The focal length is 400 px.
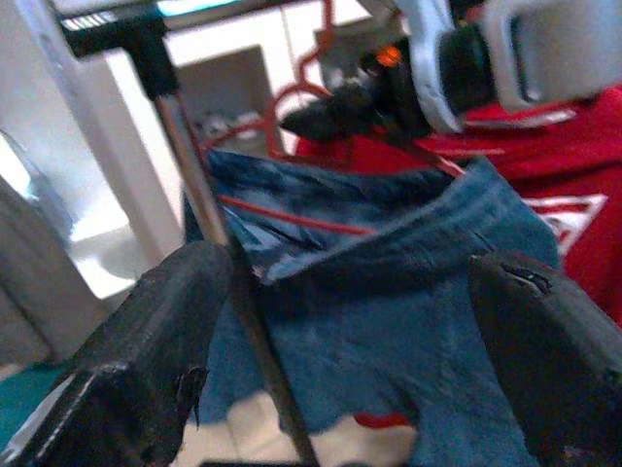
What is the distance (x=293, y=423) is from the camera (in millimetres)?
470

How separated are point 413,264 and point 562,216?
0.20 metres

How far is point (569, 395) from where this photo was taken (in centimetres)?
6.6

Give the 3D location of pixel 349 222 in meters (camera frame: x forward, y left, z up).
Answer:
(0.349, -0.030, 0.011)

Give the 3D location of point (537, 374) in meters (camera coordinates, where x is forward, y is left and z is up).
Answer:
(0.074, -0.041, -0.026)

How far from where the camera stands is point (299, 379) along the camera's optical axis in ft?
1.41

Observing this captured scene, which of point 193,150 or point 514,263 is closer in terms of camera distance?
point 514,263

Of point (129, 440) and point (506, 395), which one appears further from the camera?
point (506, 395)

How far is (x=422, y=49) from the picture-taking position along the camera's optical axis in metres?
0.22

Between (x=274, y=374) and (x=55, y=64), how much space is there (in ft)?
3.52

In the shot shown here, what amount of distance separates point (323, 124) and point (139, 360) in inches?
10.82

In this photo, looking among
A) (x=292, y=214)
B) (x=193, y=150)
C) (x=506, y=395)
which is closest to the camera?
(x=506, y=395)

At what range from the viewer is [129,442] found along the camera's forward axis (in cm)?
6.2

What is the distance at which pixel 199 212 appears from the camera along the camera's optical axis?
29.9 cm

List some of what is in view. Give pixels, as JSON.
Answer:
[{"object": "jeans", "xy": [388, 293]}]

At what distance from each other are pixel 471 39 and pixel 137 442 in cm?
22.7

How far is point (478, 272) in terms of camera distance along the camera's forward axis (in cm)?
9.4

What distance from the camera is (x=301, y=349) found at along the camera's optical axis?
0.40 metres
